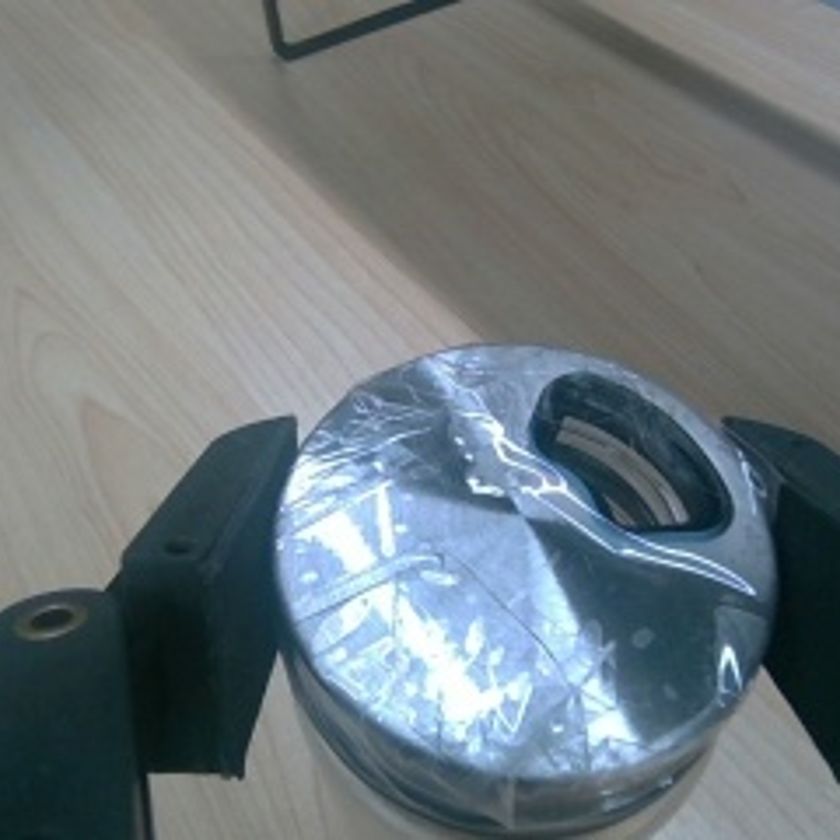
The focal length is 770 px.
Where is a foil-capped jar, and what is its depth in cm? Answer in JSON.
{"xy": [526, 561], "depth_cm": 8.1}
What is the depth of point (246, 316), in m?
0.380
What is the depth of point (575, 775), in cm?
6.9
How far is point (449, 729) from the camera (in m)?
0.072
